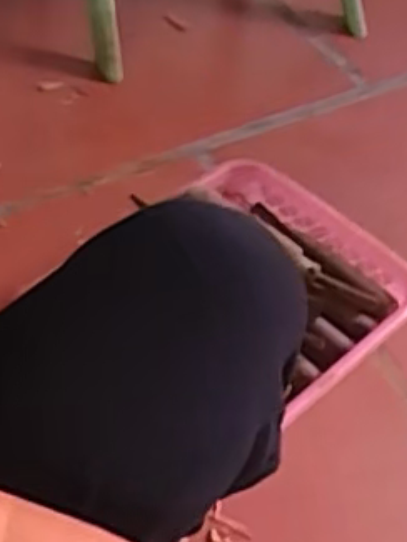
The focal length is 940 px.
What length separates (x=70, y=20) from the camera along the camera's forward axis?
1.103 m

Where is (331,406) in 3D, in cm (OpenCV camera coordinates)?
(10.4, 11.0, 79.9)

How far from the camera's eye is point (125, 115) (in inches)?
44.08

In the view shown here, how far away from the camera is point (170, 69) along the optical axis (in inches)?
45.75

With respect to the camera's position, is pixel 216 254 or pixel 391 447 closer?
pixel 216 254

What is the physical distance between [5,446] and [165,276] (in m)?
0.114

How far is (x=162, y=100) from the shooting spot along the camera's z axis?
1139 mm

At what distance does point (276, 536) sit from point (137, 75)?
0.602m

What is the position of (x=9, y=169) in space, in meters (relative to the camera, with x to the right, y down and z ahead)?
(-0.228, -0.119, 1.082)

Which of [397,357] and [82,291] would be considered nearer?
[82,291]

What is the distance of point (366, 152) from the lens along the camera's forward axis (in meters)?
1.118

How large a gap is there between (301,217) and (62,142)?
32.1 cm

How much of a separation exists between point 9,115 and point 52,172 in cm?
8.4

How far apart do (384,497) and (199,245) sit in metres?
0.407

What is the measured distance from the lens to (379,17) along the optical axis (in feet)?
5.143

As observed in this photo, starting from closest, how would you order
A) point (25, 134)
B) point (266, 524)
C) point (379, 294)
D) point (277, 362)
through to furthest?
point (277, 362) → point (266, 524) → point (379, 294) → point (25, 134)

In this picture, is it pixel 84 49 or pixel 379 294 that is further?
pixel 84 49

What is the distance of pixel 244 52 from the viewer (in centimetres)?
121.1

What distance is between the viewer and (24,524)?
379 mm

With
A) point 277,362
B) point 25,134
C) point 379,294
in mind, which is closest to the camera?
point 277,362

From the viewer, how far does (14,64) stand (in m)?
1.077

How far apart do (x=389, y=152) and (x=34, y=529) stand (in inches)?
32.70

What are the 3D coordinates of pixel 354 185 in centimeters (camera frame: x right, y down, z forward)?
(17.0, -9.8, 107.6)
